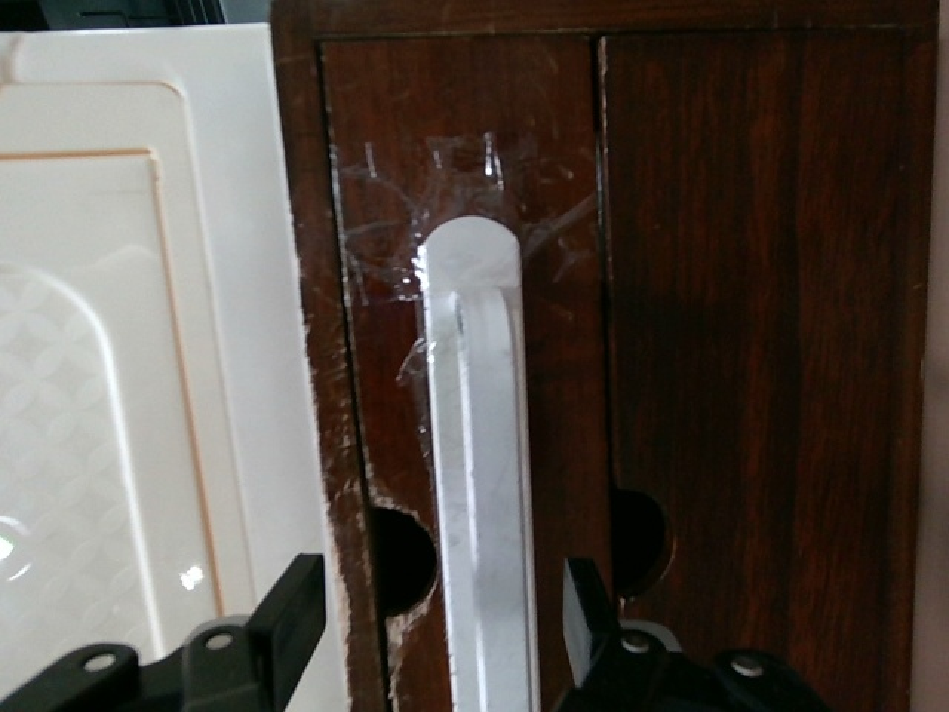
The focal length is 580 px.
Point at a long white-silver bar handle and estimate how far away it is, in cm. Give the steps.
Pixel: (479, 476)
Edge pixels: (434, 466), (528, 462)
Size in the image = √((528 - 434)² + (466 - 462)²) = 94 px
Real size ≈ 2.8 cm
Distance = focal length · real size / size in the image = 580 · 2.8 / 94 = 17.3 cm
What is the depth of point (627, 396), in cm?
18.7
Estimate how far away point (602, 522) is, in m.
0.193
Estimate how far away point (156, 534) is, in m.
0.190
